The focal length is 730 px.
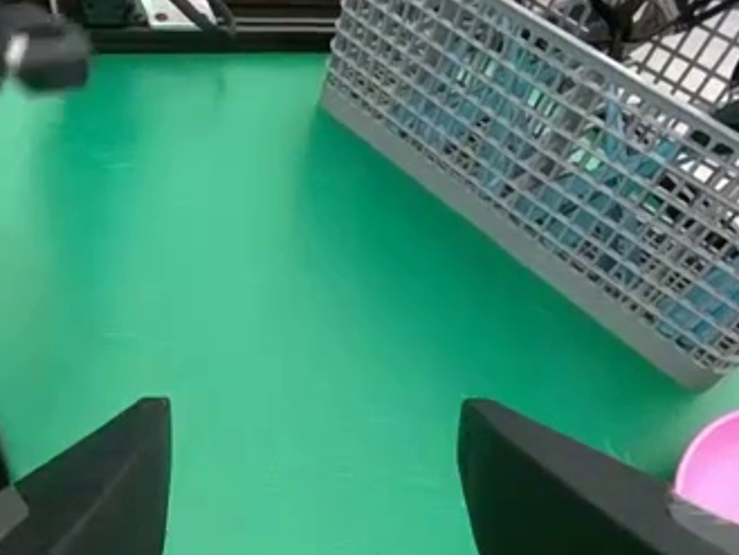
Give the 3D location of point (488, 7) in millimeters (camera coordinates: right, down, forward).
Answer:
(62, -145, 411)

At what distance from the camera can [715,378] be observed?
16.66 inches

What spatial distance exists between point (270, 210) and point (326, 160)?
6.8 centimetres

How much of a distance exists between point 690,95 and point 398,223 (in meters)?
0.17

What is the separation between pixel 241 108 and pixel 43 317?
22.4 cm

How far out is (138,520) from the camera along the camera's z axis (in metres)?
0.08

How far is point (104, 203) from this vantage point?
0.40 metres

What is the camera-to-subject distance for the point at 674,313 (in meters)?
0.42

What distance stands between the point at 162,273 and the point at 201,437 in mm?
100

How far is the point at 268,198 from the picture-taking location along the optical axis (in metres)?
0.44

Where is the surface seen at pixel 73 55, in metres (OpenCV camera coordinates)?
(-0.111, -0.083, 0.258)

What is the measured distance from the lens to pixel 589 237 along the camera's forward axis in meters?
0.43

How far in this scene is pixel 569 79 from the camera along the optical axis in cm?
39.8

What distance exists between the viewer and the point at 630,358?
1.421 feet

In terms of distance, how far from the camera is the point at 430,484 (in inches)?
13.24

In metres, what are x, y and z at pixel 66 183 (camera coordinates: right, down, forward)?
(-0.175, -0.055, 0.398)

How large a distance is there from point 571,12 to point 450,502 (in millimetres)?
277

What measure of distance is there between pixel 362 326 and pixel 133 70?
0.26 meters

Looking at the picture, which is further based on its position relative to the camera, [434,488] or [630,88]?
[630,88]

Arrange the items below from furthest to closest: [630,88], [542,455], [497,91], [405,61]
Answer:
1. [405,61]
2. [497,91]
3. [630,88]
4. [542,455]

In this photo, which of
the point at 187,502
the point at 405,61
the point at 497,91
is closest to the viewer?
the point at 187,502

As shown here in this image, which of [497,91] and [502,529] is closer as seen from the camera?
[502,529]

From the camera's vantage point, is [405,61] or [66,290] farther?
[405,61]
